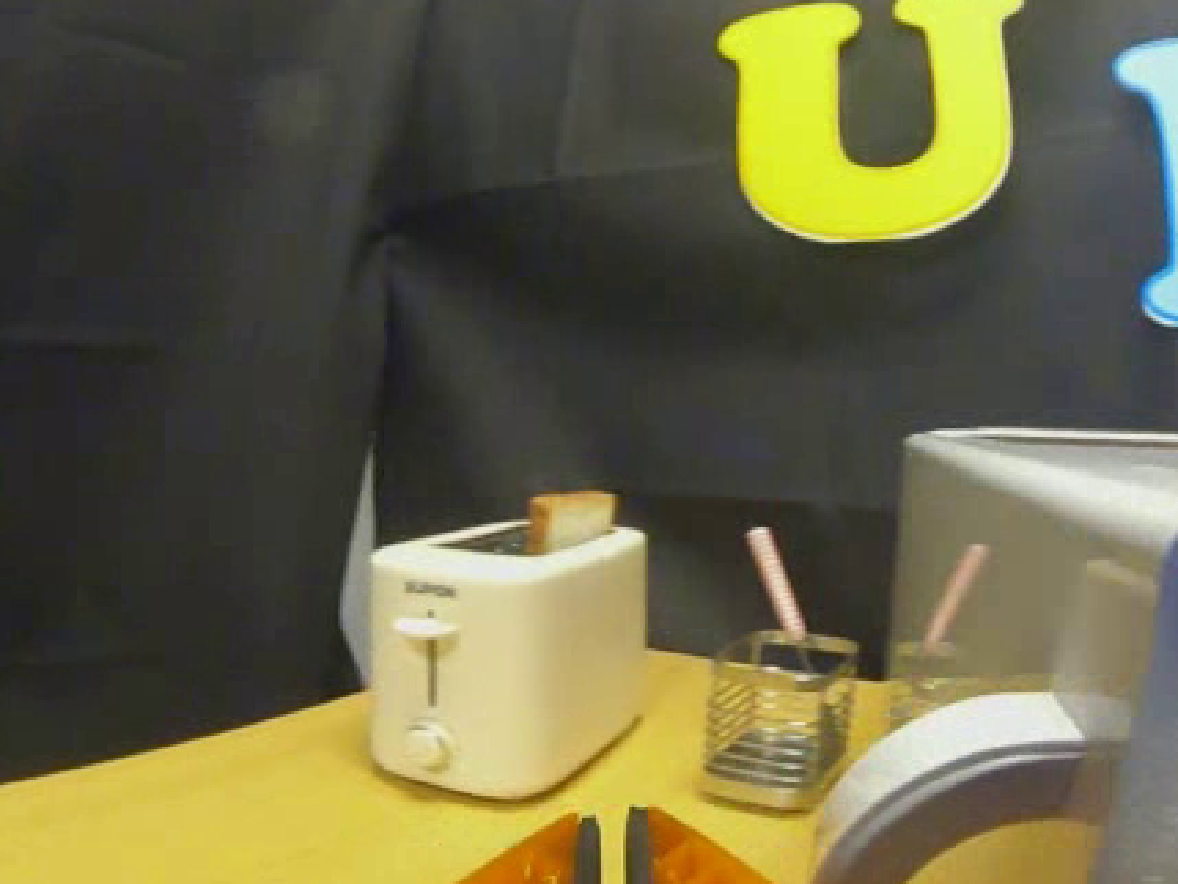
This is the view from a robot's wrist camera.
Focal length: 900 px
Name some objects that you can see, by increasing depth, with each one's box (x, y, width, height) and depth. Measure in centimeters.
- white toaster: [368, 522, 280, 277]; 50.1 cm
- wire mesh cup: [700, 631, 159, 179]; 51.3 cm

